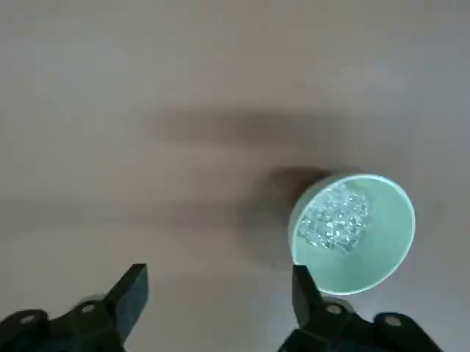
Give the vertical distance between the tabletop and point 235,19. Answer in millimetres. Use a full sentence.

Measured up from the tabletop, point 235,19 is at 0 millimeters.

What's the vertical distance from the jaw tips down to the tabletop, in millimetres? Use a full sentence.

The tool tip's height over the tabletop is 135 millimeters.

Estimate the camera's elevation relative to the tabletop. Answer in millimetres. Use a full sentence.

The camera is 272 millimeters above the tabletop.

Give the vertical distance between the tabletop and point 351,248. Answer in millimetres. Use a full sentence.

Point 351,248 is 19 millimeters above the tabletop.

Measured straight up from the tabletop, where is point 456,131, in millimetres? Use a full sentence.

Measured up from the tabletop, point 456,131 is at 0 millimeters.

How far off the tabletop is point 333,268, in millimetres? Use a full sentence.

Point 333,268 is 28 millimeters above the tabletop.

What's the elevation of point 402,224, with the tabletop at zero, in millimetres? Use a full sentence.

Measured up from the tabletop, point 402,224 is at 47 millimeters.

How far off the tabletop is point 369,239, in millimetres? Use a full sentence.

Relative to the tabletop, the height of point 369,239 is 24 millimeters.

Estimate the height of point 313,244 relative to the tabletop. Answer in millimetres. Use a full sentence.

Measured up from the tabletop, point 313,244 is at 18 millimeters.

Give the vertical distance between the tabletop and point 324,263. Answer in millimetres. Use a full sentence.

Point 324,263 is 24 millimeters above the tabletop.

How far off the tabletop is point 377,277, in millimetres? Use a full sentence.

Measured up from the tabletop, point 377,277 is at 49 millimeters.

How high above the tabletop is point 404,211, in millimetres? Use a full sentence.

Point 404,211 is 51 millimeters above the tabletop.

